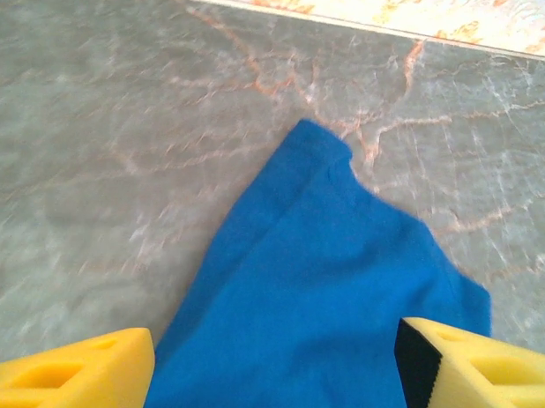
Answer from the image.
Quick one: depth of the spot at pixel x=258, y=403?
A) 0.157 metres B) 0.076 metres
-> A
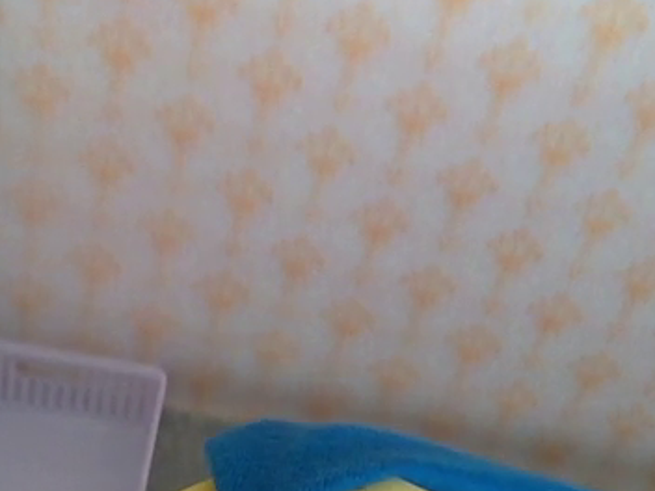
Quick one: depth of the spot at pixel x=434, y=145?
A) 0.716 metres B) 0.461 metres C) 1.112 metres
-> A
